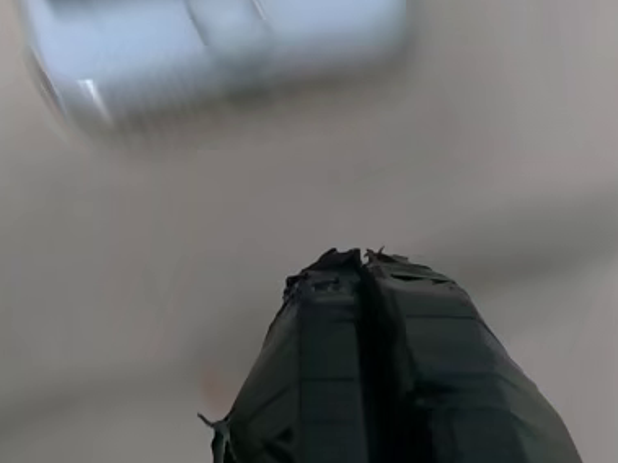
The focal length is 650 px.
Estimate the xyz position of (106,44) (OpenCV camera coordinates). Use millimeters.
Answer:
(-32, -30, 101)

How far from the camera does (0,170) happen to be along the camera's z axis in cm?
10.1

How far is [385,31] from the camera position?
11.3cm

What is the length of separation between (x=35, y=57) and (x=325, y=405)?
0.074 metres

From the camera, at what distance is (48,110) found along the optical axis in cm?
10.1

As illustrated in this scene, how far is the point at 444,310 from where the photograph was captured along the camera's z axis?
74 millimetres

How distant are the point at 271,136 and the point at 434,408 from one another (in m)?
0.059

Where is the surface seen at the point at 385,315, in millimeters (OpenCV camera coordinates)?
(9, 10, 73)

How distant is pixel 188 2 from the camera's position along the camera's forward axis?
103mm

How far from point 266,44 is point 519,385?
6.8cm

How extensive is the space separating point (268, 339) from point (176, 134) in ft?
0.133

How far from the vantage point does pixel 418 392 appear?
0.204 feet

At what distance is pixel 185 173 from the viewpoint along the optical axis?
104mm

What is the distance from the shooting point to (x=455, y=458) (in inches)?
2.26

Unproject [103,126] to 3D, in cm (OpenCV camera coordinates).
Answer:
(-3.3, -1.7, 10.2)

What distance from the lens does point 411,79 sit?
0.114 metres
